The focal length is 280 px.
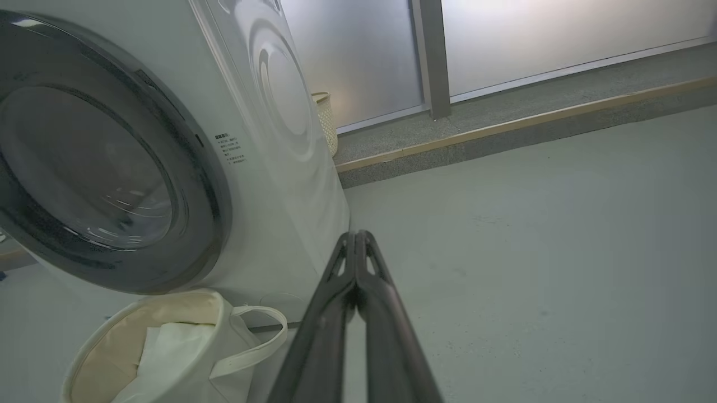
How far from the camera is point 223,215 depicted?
44.3cm

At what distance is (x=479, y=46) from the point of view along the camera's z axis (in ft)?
3.893

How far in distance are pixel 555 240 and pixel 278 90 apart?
754 millimetres

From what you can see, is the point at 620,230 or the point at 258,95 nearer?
the point at 258,95

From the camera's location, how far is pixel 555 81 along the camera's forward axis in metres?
1.247

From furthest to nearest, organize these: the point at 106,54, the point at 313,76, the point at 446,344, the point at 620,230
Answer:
the point at 313,76 > the point at 620,230 > the point at 446,344 > the point at 106,54

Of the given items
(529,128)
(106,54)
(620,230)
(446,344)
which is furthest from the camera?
(529,128)

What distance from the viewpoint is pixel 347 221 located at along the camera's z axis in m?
0.917

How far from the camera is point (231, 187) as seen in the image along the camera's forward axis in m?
0.453

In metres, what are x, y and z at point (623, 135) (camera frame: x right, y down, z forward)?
(1.007, -0.244, 0.985)

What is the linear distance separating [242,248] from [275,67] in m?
0.363

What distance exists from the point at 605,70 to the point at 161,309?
1.915 meters

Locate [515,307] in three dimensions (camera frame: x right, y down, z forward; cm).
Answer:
(33.8, 22.6, 57.3)

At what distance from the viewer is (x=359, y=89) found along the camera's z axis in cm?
128.0

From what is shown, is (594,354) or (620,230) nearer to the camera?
(594,354)

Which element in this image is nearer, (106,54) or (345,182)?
(106,54)

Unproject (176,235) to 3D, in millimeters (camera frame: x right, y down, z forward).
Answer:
(-330, 65, 500)

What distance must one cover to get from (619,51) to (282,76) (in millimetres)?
1558

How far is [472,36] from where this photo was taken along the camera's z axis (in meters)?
1.164

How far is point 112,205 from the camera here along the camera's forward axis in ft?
1.761

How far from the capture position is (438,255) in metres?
0.754

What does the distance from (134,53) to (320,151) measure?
1.500 ft

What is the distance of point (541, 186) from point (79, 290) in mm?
1310
